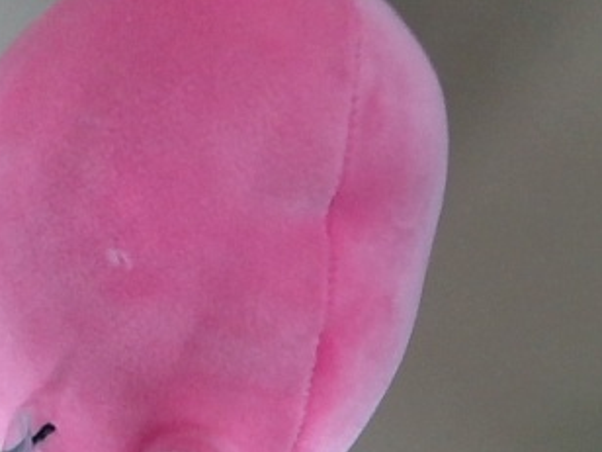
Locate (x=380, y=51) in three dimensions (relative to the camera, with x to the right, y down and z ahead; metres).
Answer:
(0.019, -0.042, 0.187)

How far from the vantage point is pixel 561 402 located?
603 mm

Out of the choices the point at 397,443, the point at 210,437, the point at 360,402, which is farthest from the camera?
the point at 397,443

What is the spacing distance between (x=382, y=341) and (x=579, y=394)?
47.1 centimetres

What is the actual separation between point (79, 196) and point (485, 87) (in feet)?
0.914

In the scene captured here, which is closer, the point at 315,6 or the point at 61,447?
the point at 61,447

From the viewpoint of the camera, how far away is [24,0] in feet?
1.144

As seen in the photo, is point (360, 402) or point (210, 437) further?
point (360, 402)

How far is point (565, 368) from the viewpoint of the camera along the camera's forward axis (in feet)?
1.876

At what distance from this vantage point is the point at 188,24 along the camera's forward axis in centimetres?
18.0

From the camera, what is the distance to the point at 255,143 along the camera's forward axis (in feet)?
0.565

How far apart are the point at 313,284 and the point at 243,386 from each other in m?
0.028

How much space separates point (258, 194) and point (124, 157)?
32 millimetres

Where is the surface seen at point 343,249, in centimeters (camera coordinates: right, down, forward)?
(0.9, 0.5, 17.6)

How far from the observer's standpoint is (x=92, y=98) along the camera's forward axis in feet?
0.570

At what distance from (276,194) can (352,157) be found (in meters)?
0.021

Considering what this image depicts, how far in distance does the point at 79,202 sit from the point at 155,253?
0.021 m

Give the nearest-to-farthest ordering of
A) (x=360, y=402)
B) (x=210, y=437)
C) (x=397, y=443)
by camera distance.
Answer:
(x=210, y=437), (x=360, y=402), (x=397, y=443)

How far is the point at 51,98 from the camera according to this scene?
0.175m

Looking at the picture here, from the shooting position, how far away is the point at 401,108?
18.8 centimetres

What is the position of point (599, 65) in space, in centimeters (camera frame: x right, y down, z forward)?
(14.6, -7.9, 39.2)

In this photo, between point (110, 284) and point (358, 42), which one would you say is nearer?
point (110, 284)

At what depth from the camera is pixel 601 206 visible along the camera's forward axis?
1.508ft
